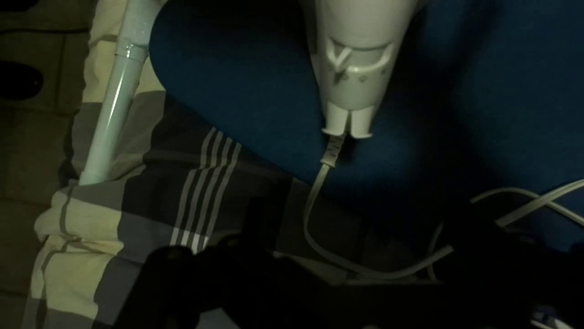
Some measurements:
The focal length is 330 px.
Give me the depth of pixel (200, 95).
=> approx. 31.3 centimetres
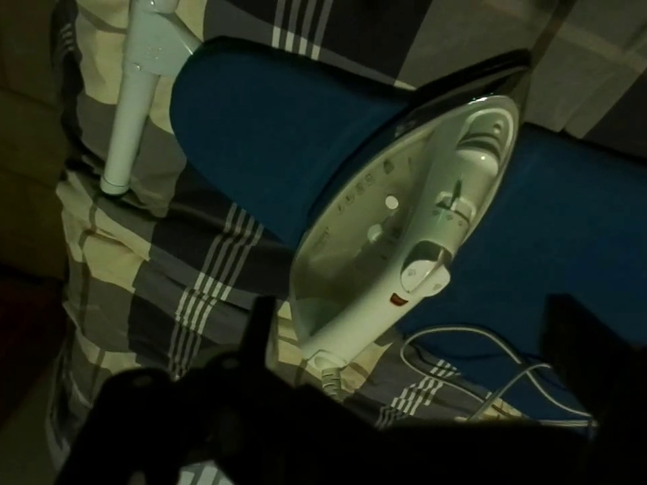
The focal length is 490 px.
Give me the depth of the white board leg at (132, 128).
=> approx. 46.1 centimetres
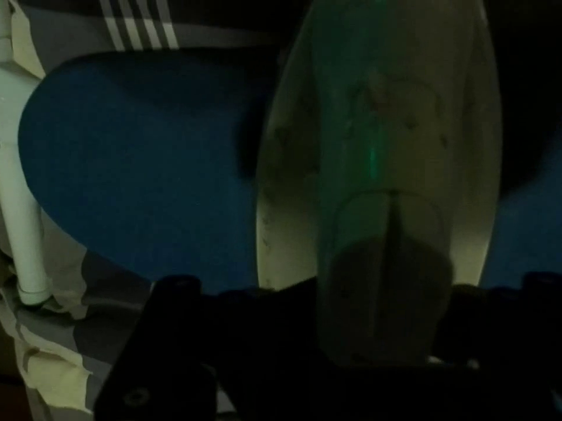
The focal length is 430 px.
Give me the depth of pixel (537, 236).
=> approx. 22.1 centimetres
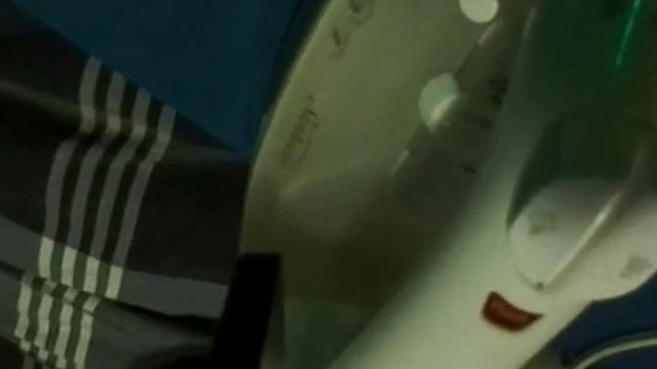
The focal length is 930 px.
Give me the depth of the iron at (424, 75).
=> approx. 23.0 centimetres
